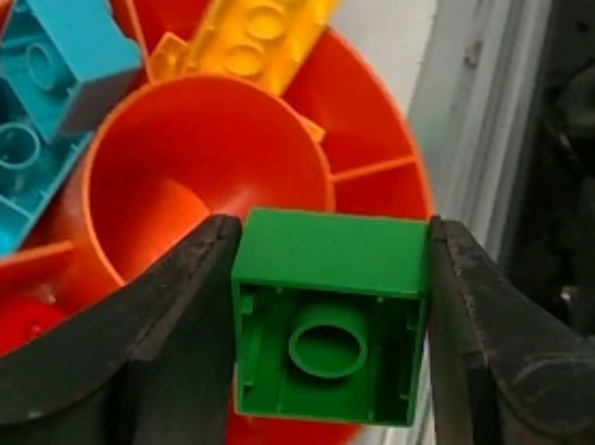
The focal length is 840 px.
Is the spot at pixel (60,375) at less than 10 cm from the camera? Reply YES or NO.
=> YES
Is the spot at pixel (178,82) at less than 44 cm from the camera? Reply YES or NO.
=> YES
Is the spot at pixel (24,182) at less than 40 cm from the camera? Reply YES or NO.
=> YES
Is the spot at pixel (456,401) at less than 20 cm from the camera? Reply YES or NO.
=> YES
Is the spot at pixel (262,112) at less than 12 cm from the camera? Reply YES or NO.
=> NO
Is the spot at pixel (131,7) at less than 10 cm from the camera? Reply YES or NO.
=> NO
